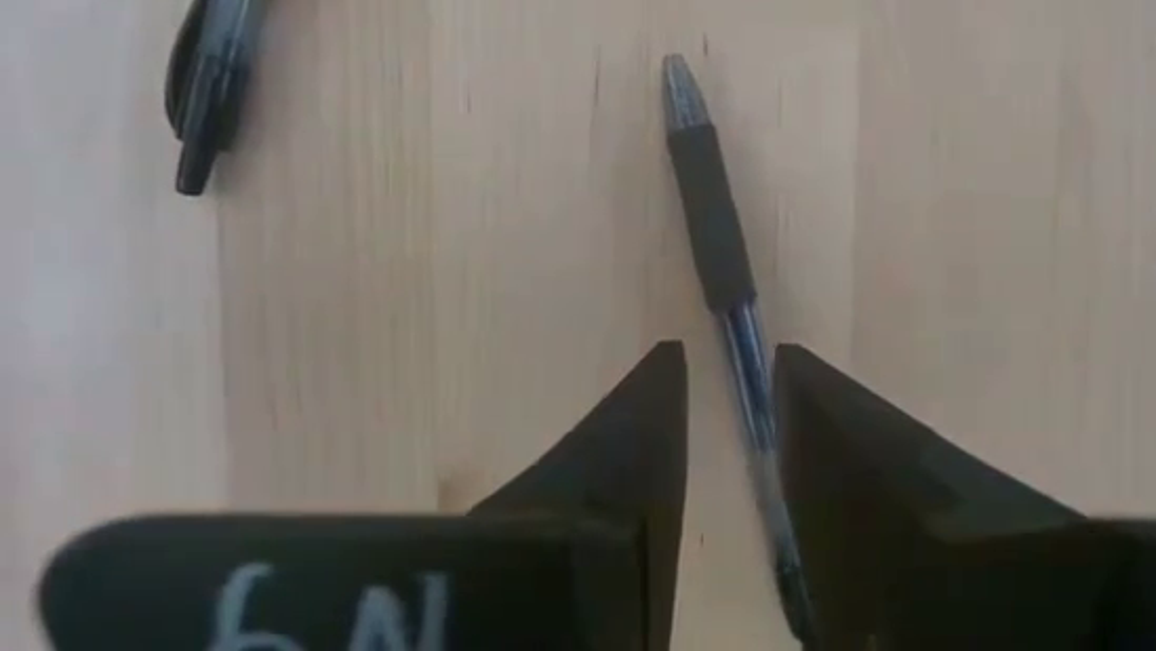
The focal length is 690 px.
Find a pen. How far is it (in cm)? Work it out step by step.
Location: (217, 43)
Endpoints: (184, 29), (255, 47)
Span in the image = sqrt((255 - 184)^2 + (47 - 29)^2) = 73 px
Actual span ≈ 1.4 cm
Distance = focal length * actual span / span in the image = 690 * 1.4 / 73 = 13.2 cm
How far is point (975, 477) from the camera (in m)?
0.063
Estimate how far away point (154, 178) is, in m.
0.147
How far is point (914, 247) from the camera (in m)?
0.154
